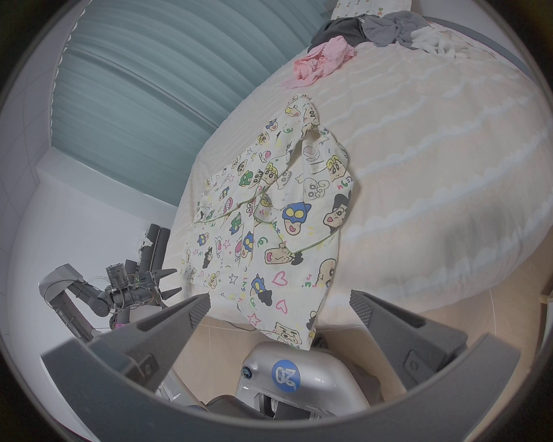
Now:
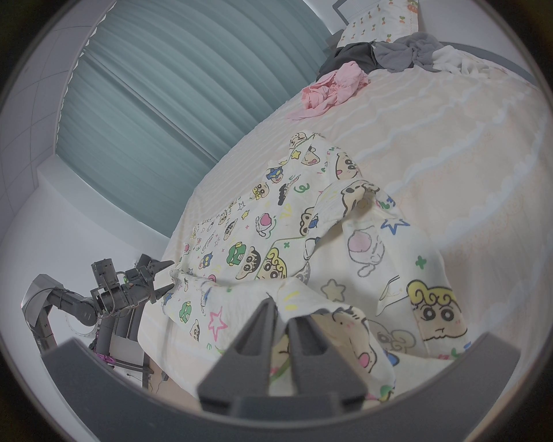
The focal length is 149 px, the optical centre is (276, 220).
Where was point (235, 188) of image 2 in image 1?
[238, 150]
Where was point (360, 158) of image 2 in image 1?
[328, 125]
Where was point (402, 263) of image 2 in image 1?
[332, 181]
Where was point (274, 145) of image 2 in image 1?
[270, 112]
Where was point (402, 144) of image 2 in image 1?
[358, 113]
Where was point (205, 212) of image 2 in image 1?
[213, 173]
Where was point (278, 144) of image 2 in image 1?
[273, 111]
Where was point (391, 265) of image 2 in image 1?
[327, 183]
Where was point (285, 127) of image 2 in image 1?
[280, 95]
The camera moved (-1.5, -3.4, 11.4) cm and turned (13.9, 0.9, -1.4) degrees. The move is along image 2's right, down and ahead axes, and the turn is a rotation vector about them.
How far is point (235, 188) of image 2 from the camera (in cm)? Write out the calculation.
Same point in image 1: (238, 150)
Lens distortion: too large to triangulate
Estimated depth ≈ 47.8 cm
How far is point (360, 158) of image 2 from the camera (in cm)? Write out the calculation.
Same point in image 1: (328, 125)
Lens distortion: too large to triangulate
Estimated depth ≈ 18.6 cm
